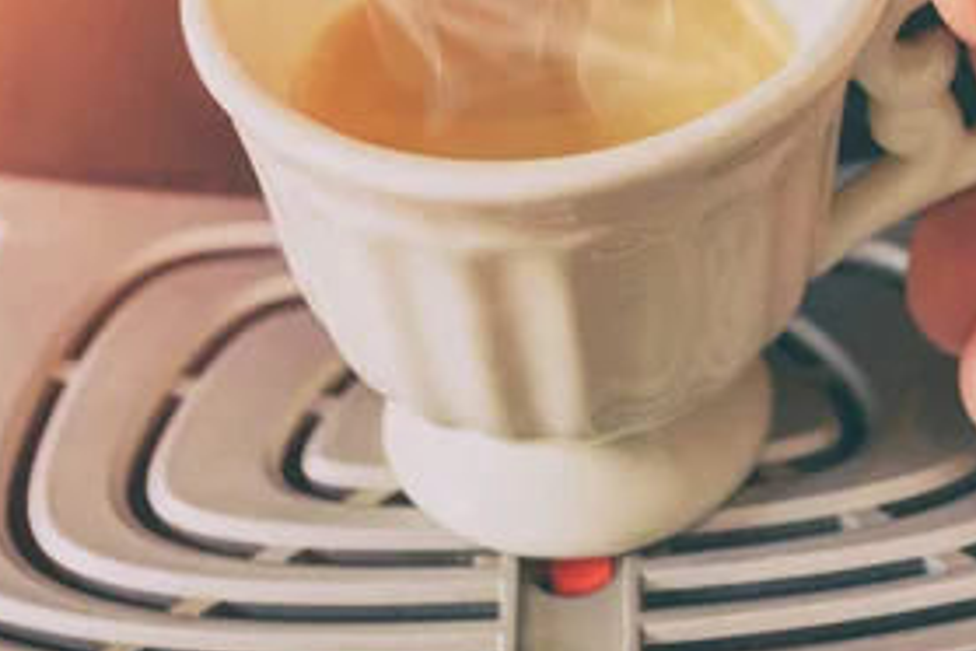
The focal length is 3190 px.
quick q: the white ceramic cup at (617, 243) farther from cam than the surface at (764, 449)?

Nope.

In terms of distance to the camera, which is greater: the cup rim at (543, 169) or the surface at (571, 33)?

The surface at (571, 33).

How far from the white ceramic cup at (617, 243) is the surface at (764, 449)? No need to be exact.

5cm.

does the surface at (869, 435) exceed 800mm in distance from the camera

Nope.

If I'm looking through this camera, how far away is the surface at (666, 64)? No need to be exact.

34cm.

